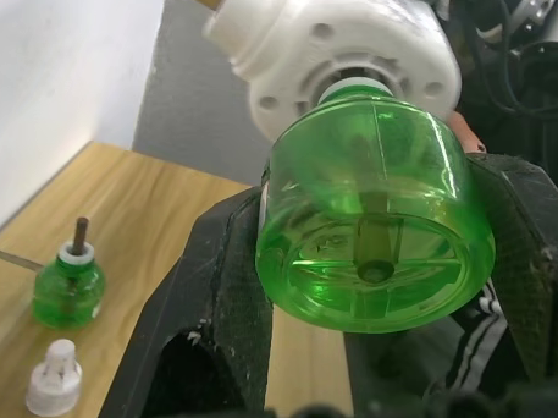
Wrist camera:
Tell me how wide the white cap at 54,378 is. [millimeters]
Answer:
approximately 29 mm
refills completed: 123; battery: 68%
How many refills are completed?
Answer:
123 refills are completed.
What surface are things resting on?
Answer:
A light wood-grain surface.
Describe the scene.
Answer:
A black gripper holds a translucent green bottle up against a white plastic device. To the left, a smaller-looking green bottle with a dark wick stands on a wood-grain surface beside a white cap. A white wall and a grey area are visible behind them.
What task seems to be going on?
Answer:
The gripper seems to be fitting a refill bottle into a white plug-in device, or removing it.
